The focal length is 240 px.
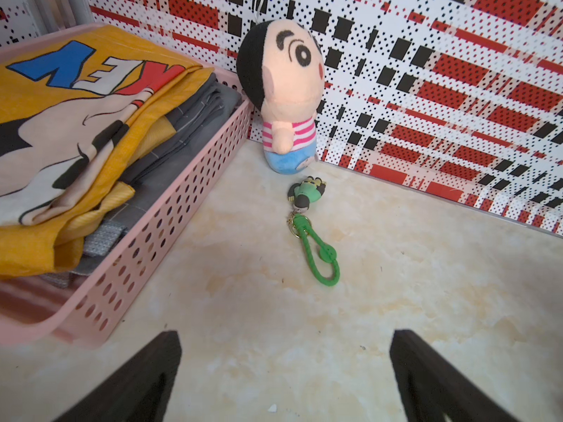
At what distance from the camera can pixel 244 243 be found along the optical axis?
27.9 cm

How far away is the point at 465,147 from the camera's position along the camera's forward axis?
39.8 cm

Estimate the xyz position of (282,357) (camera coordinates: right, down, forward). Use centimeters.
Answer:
(0.1, 12.5, 21.8)

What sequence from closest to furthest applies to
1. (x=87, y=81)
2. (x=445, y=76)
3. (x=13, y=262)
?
(x=13, y=262), (x=87, y=81), (x=445, y=76)

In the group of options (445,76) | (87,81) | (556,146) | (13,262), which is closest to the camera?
(13,262)

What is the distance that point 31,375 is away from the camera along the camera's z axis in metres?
0.175

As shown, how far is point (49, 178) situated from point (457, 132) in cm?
50.6

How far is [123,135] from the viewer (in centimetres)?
20.7

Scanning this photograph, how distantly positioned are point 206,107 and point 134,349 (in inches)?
9.63

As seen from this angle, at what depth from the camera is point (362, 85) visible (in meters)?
0.353

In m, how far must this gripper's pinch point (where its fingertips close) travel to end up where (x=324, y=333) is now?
0.162

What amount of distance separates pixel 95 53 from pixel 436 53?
0.425 metres

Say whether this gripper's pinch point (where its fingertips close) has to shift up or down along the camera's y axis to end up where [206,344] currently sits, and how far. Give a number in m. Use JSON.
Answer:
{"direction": "down", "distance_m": 0.061}

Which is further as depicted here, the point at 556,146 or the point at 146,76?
the point at 556,146

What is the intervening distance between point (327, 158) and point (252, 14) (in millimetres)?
243

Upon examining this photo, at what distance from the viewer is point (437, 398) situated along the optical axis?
0.070 m

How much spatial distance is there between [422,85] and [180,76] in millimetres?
329

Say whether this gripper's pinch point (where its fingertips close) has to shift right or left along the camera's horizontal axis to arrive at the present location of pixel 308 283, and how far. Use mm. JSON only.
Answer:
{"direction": "right", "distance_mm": 28}

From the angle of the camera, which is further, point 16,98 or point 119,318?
point 16,98

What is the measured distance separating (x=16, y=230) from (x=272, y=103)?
0.234m

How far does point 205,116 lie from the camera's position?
0.284m

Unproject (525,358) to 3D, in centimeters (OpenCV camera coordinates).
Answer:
(28.1, 15.9, 27.0)

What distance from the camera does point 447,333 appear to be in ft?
0.875

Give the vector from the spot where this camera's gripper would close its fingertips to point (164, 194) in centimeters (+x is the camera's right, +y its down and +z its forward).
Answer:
(-9.5, -6.2, 9.6)

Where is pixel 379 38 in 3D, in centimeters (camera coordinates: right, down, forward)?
(12.9, -21.2, 30.6)

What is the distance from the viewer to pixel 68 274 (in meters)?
0.203

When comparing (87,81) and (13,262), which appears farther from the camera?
(87,81)
